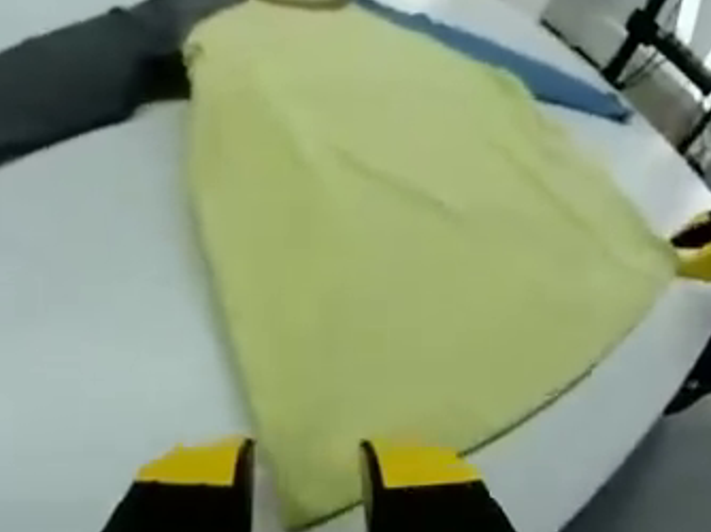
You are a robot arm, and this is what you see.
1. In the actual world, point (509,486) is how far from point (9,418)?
204 mm
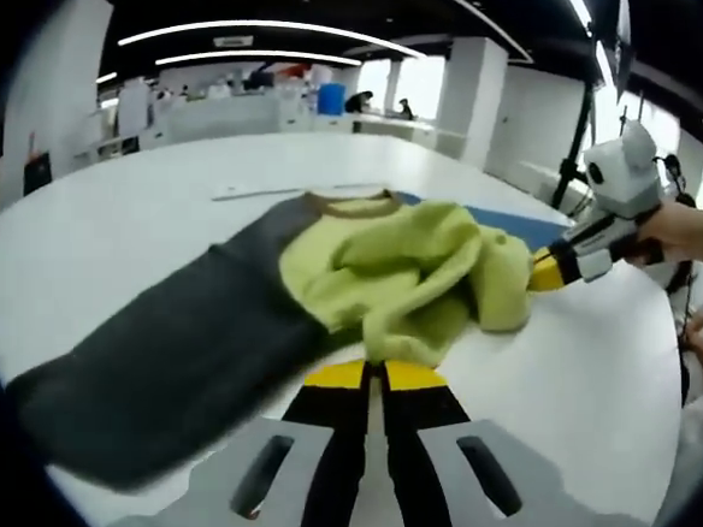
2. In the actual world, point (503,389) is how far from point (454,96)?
4449 mm
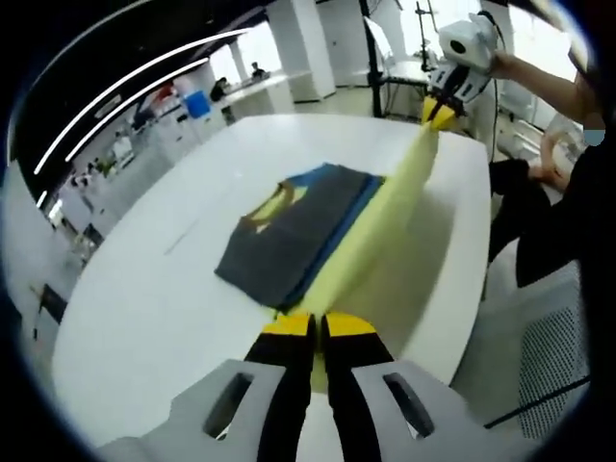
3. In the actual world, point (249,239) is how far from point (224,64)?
6628 mm
